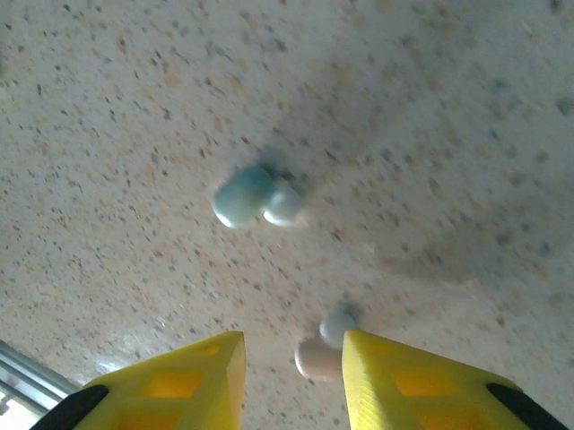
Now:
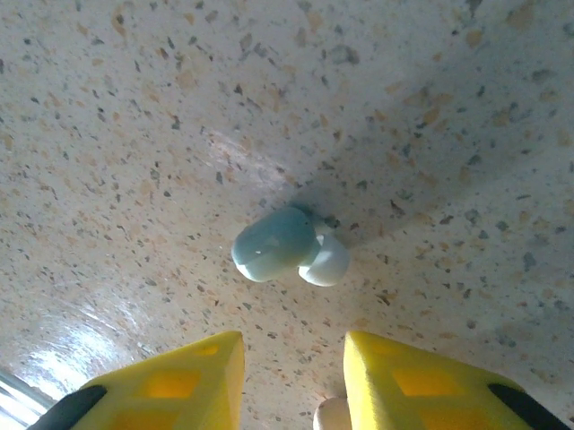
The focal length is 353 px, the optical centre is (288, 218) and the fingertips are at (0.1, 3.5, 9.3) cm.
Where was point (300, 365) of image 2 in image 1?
[282, 312]
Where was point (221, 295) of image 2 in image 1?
[213, 255]
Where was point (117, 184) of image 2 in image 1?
[127, 171]
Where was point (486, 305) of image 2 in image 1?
[412, 228]
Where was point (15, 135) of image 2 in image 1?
[49, 143]
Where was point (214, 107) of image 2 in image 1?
[193, 97]
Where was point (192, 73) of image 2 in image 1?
[175, 75]
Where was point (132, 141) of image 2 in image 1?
[136, 134]
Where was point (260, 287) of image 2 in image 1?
[242, 242]
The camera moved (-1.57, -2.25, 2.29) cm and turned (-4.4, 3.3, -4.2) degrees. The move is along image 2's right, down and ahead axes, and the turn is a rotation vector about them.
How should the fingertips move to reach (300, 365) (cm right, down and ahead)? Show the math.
In image 1: (282, 312)
Lens distortion: small
Corrected for the turn = (282, 312) rotated by (4.4, -3.3, 4.2) degrees = (256, 282)
Parallax in y = 282 − 365 = -83 px
Pixels from centre = 282 − 218 = 64 px
Depth = (focal length × move down − pixels from centre × move ahead) / parallax = (353 × (-2.25) − 64 × 2.29) / (-83) = (-794.25 − 146.56) / (-83) = -940.81 / (-83) = 11.3 cm
Right of the camera = (x − centre x) × depth / focal length = (300 − 288) × 11.3 / 353 = 0.4 cm
Down from the camera = (y − centre y) × depth / focal length = (365 − 218) × 11.3 / 353 = 4.7 cm
From the fingertips = (right, down, depth) − fingertips = (0.4, 4.7, 11.3) − (0.1, 3.5, 9.3) = (0.3, 1.2, 2.0) cm
Between the fingers? no
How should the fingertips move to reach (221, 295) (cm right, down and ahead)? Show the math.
In image 1: (213, 255)
Lens distortion: small
Corrected for the turn = (213, 255) rotated by (4.4, -3.3, 4.2) degrees = (190, 222)
Parallax in y = 222 − 295 = -73 px
Pixels from centre = 222 − 218 = 4 px
Depth = (focal length × move down − pixels from centre × move ahead) / parallax = (353 × (-2.25) − 4 × 2.29) / (-73) = (-794.25 − 9.16) / (-73) = -803.41 / (-73) = 11.0 cm
Right of the camera = (x − centre x) × depth / focal length = (221 − 288) × 11.0 / 353 = -2.1 cm
Down from the camera = (y − centre y) × depth / focal length = (295 − 218) × 11.0 / 353 = 2.4 cm
From the fingertips = (right, down, depth) − fingertips = (-2.1, 2.4, 11.0) − (0.1, 3.5, 9.3) = (-2.2, -1.1, 1.7) cm
Between the fingers? no
